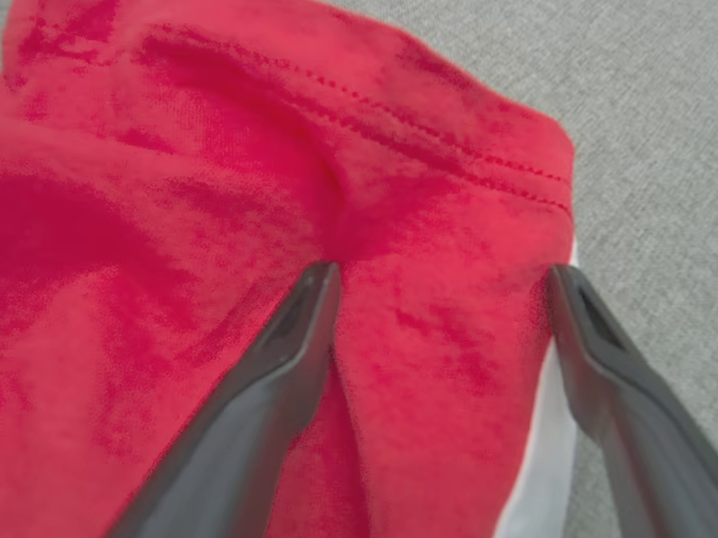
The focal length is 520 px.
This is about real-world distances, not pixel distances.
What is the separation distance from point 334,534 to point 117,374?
50mm

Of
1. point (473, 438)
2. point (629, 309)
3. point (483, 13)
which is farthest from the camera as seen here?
point (483, 13)

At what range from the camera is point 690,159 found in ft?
0.46

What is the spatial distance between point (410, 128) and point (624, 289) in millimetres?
65

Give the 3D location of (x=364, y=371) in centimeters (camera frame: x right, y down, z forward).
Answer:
(0.1, 2.0, 10.1)

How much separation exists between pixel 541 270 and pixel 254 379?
0.06 metres

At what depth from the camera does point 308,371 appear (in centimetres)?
8.6

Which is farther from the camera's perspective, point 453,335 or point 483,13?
point 483,13

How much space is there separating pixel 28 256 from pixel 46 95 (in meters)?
0.04

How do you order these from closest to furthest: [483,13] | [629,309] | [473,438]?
[473,438] < [629,309] < [483,13]

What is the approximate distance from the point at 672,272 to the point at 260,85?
10.9 cm

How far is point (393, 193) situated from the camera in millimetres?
110

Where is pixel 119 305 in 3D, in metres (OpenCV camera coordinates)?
(-0.047, 0.007, 0.108)

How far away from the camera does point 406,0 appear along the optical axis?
0.16 m

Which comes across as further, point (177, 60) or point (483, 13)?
point (483, 13)

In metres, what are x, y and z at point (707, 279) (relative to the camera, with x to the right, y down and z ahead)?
(0.092, 0.003, 0.125)

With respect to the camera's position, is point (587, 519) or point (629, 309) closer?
point (587, 519)

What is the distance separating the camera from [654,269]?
0.404 feet

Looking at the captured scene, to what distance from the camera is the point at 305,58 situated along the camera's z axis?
4.20 inches

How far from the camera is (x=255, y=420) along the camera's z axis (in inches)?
2.90

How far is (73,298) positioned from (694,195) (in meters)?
0.16

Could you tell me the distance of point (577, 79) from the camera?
15.0cm

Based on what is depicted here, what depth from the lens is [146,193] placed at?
0.351 feet
